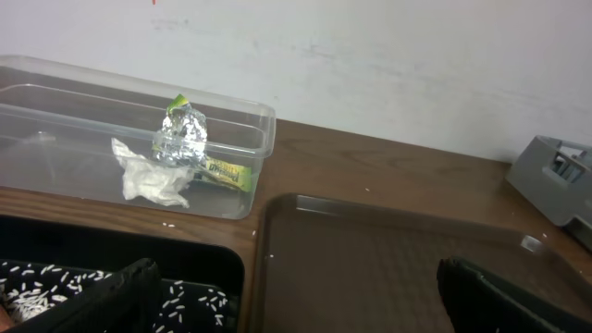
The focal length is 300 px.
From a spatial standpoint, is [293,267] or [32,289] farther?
[293,267]

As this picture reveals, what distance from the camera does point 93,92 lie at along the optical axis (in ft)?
1.251

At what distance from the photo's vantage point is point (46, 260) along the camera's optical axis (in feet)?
0.808

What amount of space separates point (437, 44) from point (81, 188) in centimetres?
60.0

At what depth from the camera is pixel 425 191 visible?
1.635 ft

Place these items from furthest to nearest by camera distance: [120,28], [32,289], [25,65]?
[120,28], [25,65], [32,289]

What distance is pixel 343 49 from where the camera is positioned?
1.811 feet

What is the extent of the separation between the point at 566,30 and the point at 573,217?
35.0 cm

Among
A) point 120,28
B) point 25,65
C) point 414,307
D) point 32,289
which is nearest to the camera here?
point 32,289

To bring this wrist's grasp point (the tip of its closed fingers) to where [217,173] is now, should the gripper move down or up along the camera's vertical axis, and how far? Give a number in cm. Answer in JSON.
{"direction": "up", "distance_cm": 2.7}

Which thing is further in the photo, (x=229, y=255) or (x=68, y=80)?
(x=68, y=80)

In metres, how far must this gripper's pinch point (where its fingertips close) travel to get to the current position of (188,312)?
0.188

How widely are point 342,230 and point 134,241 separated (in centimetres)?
22.6

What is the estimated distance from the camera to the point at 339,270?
1.029 ft

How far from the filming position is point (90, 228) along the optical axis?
0.793 ft

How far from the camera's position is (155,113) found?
390 millimetres

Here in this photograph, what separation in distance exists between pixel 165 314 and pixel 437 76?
1.948 feet

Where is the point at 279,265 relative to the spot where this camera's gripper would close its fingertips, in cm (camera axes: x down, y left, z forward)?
(6.5, 1.8, 20.6)

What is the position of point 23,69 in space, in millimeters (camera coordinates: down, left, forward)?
(-118, 334, 361)

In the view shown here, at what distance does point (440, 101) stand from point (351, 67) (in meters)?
0.204

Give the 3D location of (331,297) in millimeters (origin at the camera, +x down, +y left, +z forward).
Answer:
(123, -31, 284)

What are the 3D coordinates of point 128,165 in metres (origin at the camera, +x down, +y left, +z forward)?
(-0.002, 0.174, 0.304)

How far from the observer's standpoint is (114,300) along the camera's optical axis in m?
0.072

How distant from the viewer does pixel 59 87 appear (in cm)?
37.5

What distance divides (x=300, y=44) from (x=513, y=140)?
521 millimetres

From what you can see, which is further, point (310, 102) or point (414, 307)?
point (310, 102)

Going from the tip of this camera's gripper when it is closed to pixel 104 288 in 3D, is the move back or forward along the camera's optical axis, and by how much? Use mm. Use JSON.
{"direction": "back", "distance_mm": 24}
